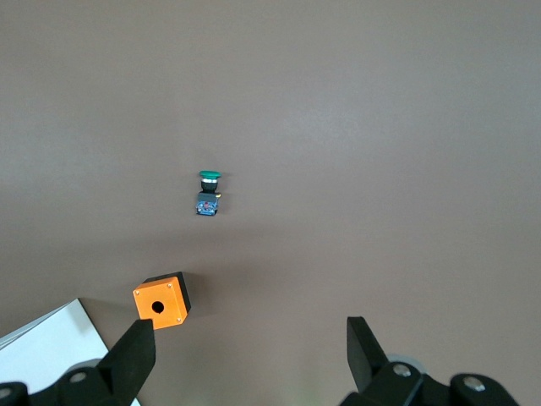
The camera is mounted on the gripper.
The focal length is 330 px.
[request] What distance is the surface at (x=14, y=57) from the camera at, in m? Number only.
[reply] 0.582
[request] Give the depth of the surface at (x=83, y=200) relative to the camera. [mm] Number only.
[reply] 611
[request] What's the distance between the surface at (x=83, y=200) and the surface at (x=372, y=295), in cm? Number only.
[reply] 58.0
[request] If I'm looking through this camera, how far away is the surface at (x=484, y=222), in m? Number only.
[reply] 0.614
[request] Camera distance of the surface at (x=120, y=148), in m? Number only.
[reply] 0.600
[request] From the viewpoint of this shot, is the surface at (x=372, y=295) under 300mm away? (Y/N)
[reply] N
